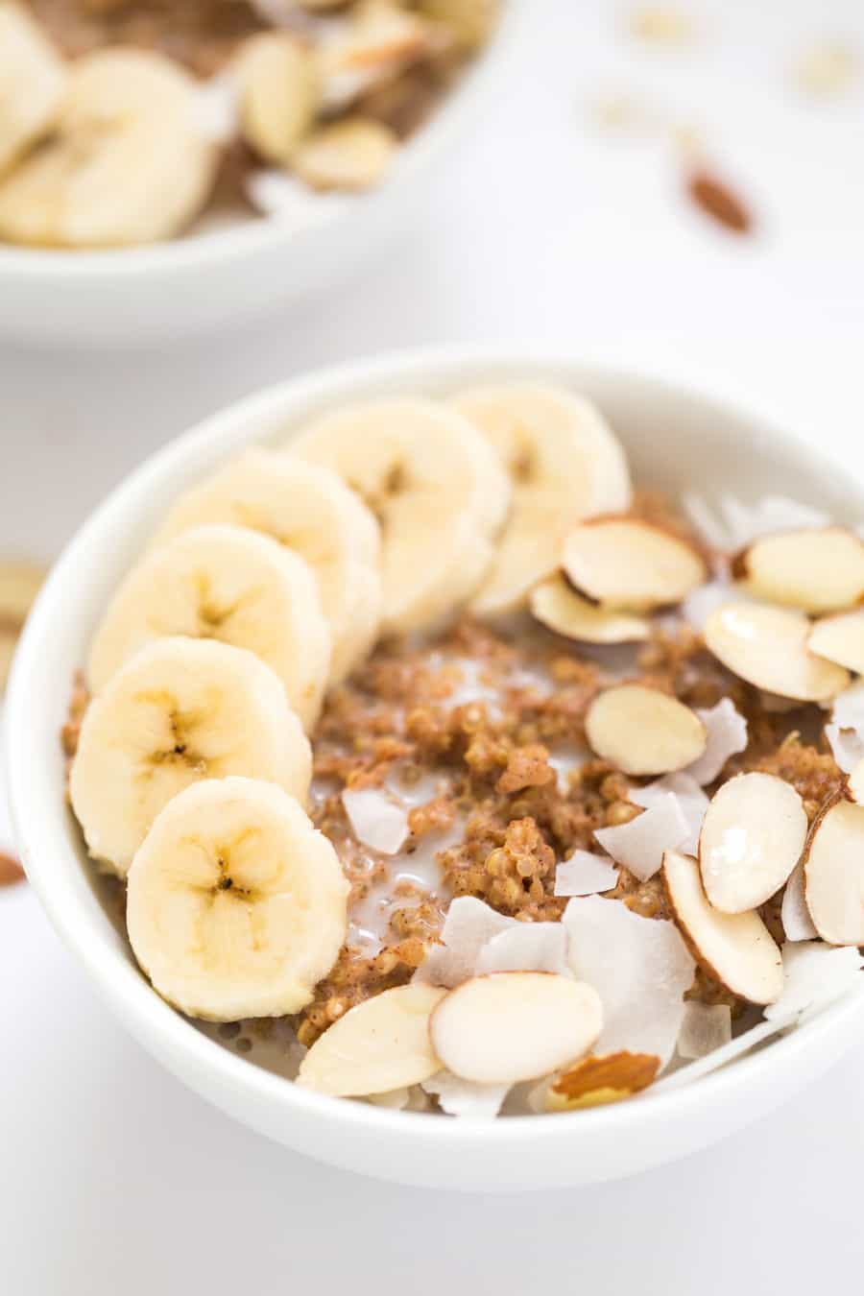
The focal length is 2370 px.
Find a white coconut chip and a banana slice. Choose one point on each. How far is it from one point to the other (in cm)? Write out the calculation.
White coconut chip: at (631, 973), depth ~ 30.7 cm
Banana slice: at (236, 902), depth ~ 31.1 cm
Difference across the image ~ 5.2 cm
Depth difference = 31.1 - 30.7 = 0.4 cm
Straight-line distance = sqrt(difference across the image**2 + depth difference**2) = sqrt(5.2**2 + 0.4**2) = 5.2 cm
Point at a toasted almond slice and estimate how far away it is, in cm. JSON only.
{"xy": [515, 1025], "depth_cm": 30.0}
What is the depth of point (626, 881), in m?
0.32
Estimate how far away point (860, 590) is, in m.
0.35
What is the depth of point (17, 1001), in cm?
35.9
